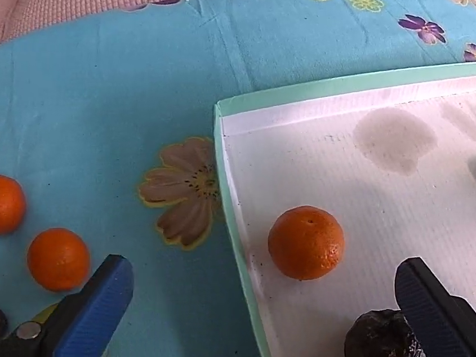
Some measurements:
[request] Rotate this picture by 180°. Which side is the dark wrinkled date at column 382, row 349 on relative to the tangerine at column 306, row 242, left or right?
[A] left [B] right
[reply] A
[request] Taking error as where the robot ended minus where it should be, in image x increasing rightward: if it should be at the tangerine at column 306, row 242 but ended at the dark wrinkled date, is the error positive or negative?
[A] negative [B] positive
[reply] B
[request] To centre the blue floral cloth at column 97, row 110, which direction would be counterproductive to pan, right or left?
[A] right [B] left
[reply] A
